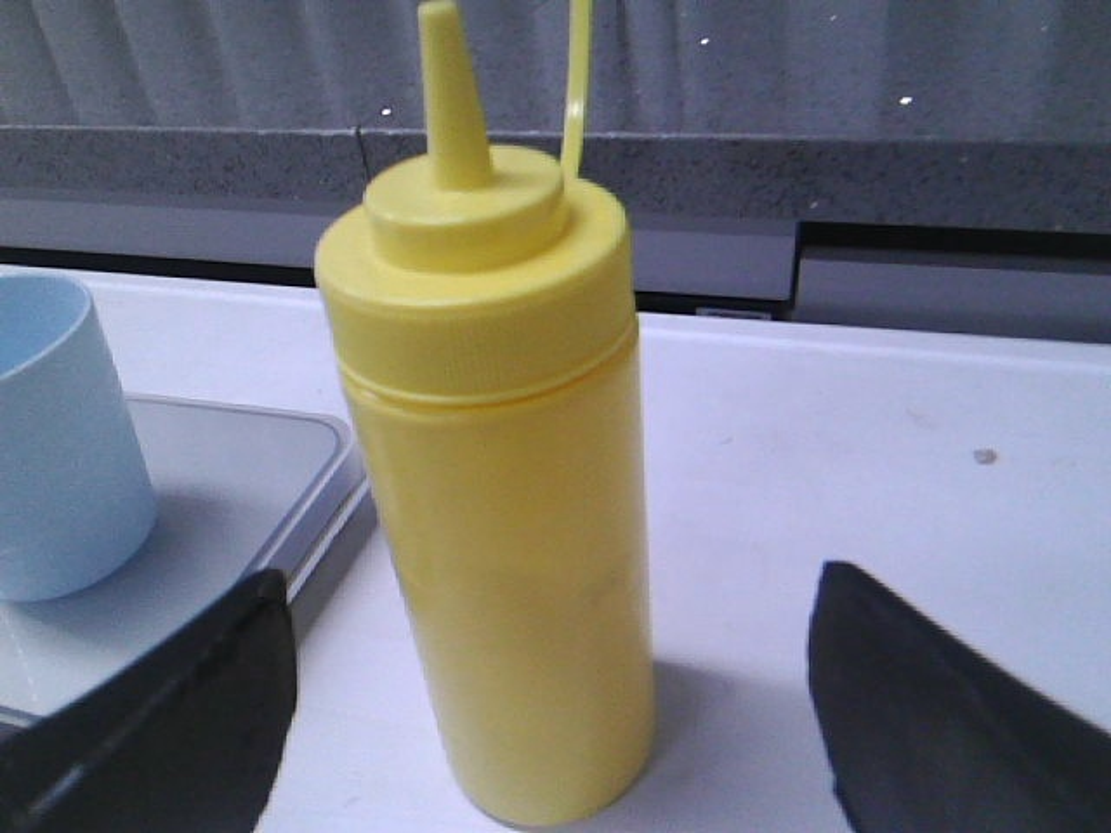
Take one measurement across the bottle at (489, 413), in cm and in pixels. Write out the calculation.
Actual span ≈ 5.6 cm
Edges: (364, 445), (637, 377)
Apparent span = √((637 - 364)² + (445 - 377)²) = 281 px
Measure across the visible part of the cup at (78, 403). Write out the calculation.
Actual span ≈ 9.4 cm
Edges: (78, 283), (78, 589)
Apparent span = 589 - 283 = 306 px
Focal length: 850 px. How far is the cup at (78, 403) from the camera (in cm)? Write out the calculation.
Distance from the camera = focal length · actual span / apparent span = 850 · 9.4 / 306 = 26.1 cm
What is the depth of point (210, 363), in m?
0.454
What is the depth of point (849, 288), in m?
0.425
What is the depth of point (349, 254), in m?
0.160
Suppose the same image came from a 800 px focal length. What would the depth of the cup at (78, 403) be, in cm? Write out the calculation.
Distance from the camera = focal length · actual span / apparent span = 800 · 9.4 / 306 = 24.6 cm
